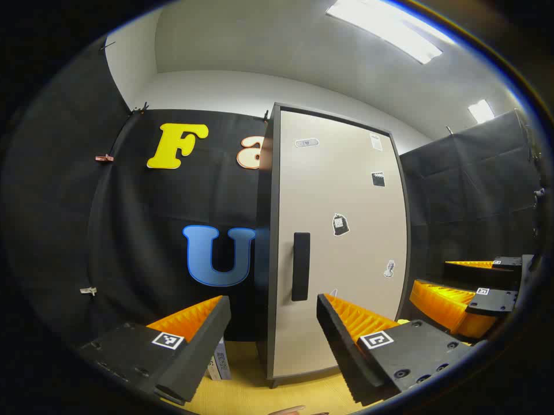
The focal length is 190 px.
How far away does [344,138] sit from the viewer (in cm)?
43.1

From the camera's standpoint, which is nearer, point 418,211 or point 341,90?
point 418,211

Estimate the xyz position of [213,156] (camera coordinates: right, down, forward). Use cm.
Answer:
(-31.2, -29.0, 84.8)

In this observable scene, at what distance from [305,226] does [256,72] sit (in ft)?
5.993

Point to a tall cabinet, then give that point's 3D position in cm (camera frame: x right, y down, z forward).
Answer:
(343, 242), at (14.0, 8.3, 36.7)

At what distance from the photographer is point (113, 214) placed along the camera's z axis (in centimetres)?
60.7

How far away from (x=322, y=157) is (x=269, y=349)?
19.84 inches

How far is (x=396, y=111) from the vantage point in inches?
60.70

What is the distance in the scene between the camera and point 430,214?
0.950m

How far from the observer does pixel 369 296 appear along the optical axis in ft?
1.157

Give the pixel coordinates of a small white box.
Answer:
(220, 360)

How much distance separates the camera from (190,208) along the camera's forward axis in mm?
733

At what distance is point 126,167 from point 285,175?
2.742 feet

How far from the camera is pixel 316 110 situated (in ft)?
1.485

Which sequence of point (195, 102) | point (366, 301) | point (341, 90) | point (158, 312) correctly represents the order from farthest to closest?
point (341, 90) → point (195, 102) → point (158, 312) → point (366, 301)

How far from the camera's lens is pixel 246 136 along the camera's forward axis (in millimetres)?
951

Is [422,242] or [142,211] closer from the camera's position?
[142,211]

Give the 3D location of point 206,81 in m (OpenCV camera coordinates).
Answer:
(-0.546, -1.144, 1.060)

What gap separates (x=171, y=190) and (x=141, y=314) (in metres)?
0.699

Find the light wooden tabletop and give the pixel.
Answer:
(250, 392)
